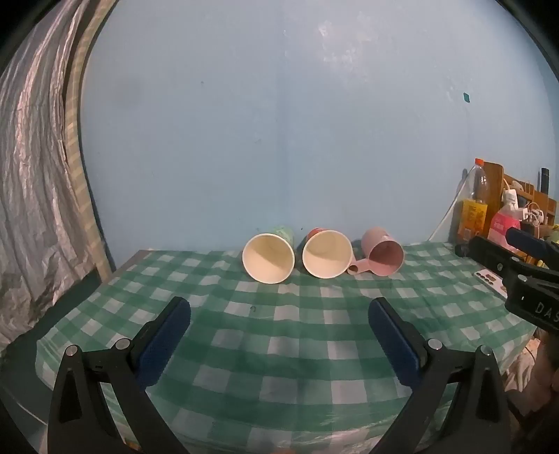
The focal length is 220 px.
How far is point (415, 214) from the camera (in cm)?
47.8
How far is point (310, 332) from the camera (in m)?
0.248
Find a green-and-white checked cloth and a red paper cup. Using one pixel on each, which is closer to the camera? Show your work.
Green-and-white checked cloth: at (280, 349), depth ≈ 22.2 cm
Red paper cup: at (327, 254), depth ≈ 42.0 cm
Depths: 22.2 < 42.0
Closer: green-and-white checked cloth
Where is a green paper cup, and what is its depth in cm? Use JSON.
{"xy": [268, 258], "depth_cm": 39.6}
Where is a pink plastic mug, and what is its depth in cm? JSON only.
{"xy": [383, 256], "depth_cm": 39.8}
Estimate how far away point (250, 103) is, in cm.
38.3
